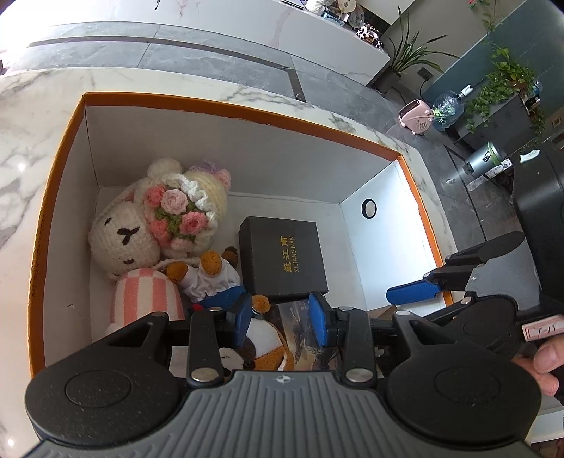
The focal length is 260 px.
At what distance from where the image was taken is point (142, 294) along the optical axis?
0.142m

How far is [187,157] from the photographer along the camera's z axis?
7.79 inches

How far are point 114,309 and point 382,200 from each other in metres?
0.276

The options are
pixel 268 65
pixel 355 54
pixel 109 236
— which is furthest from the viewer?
pixel 355 54

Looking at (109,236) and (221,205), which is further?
(221,205)

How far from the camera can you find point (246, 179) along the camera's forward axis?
0.820ft

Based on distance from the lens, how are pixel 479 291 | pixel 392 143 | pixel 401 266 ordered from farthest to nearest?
1. pixel 392 143
2. pixel 401 266
3. pixel 479 291

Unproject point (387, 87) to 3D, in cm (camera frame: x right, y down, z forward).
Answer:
(78.0, -110.1, 163.1)

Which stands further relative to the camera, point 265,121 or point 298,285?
point 298,285

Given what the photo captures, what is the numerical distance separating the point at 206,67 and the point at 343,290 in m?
1.127

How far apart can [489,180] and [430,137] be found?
1.567 m

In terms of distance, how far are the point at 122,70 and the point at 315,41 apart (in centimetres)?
141.7

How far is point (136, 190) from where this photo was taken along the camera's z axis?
172 millimetres

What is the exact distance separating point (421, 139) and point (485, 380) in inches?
82.07

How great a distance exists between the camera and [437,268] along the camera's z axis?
7.66 inches

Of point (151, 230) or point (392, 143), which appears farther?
point (392, 143)

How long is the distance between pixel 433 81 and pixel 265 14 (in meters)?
1.663

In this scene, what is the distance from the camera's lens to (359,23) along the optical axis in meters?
1.250

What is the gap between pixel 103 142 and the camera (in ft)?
0.504

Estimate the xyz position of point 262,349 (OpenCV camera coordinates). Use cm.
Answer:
(-1.4, 7.7, 16.5)

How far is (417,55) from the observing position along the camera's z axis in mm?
1339

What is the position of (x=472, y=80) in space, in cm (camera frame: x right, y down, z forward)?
(178.3, -144.5, 165.3)

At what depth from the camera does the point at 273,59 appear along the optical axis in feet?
3.994
